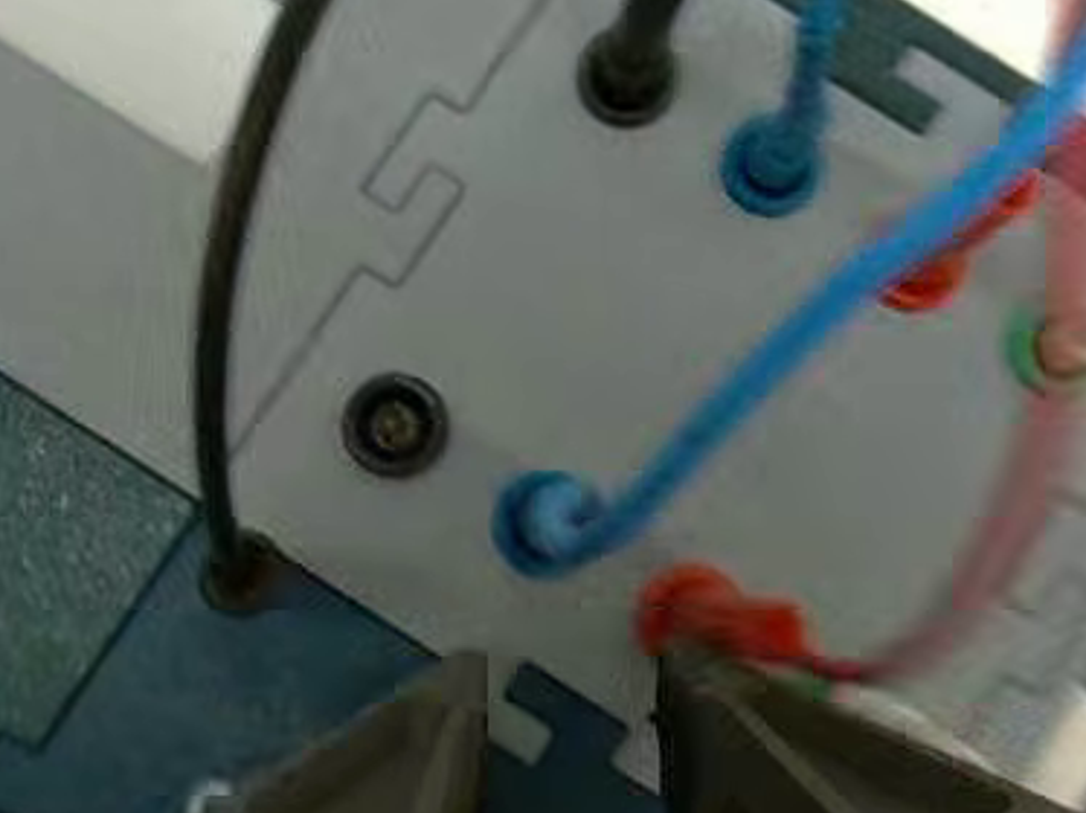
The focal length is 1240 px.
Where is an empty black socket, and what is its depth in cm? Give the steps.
Pixel: (390, 419)
Opposite edges: (358, 390), (432, 464)
Size in the image = sqrt((432 - 358)^2 + (464 - 390)^2) = 105 px
Physical size ≈ 1.3 cm
Depth = focal length * physical size / size in the image = 1240 * 1.3 / 105 = 15.4 cm
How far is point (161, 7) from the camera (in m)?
0.165
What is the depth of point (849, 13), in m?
0.169
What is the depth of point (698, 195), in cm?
16.5
